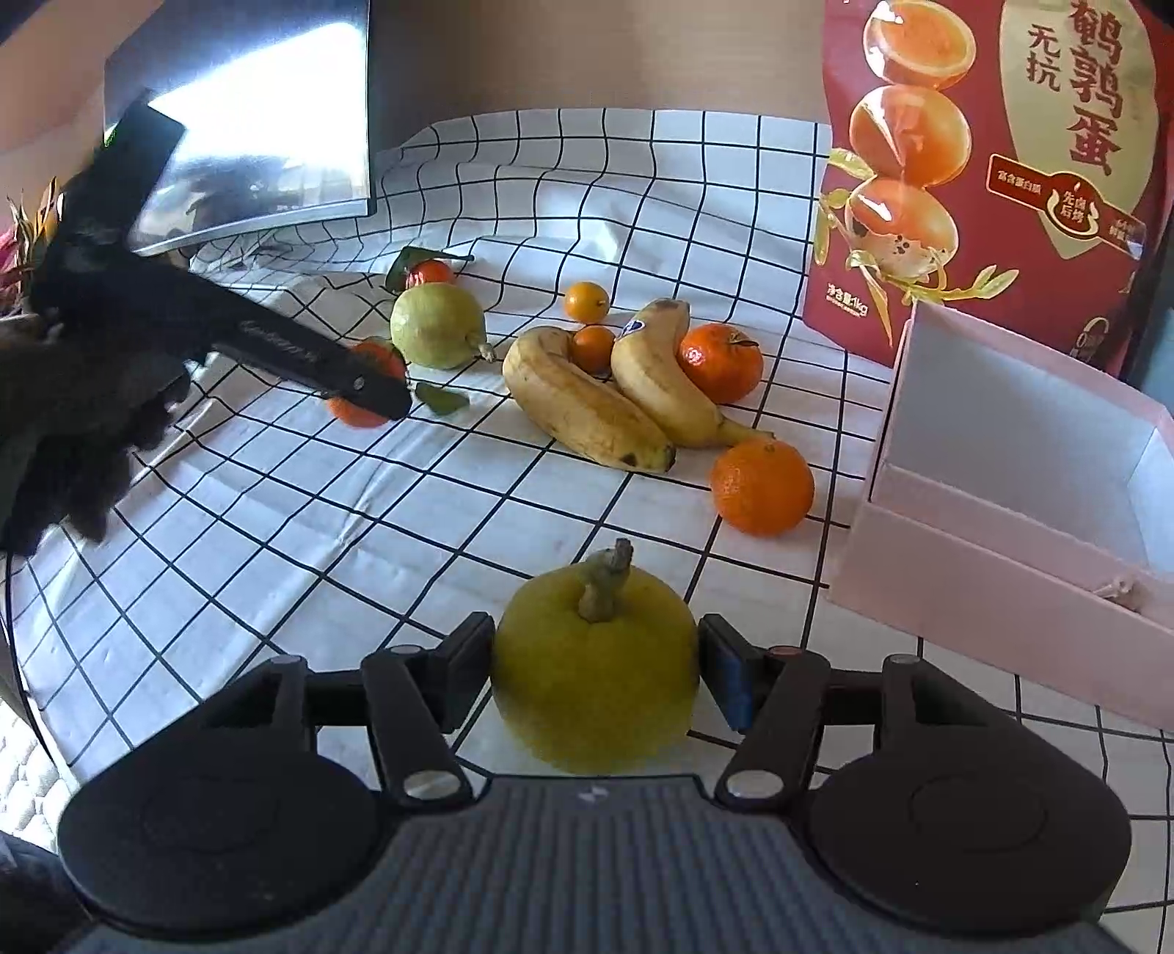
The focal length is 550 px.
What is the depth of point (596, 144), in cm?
43.1
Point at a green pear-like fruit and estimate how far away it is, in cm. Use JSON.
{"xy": [436, 323], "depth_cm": 31.7}
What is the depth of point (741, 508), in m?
0.212
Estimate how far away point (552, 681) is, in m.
0.107
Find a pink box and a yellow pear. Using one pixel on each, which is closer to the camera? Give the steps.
Pink box: pixel (1028, 470), depth ≈ 25.0 cm
Yellow pear: pixel (595, 661), depth ≈ 10.7 cm
Comparison: 10.7 < 25.0
Closer to the camera: yellow pear
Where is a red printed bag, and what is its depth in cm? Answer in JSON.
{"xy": [991, 147], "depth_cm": 21.2}
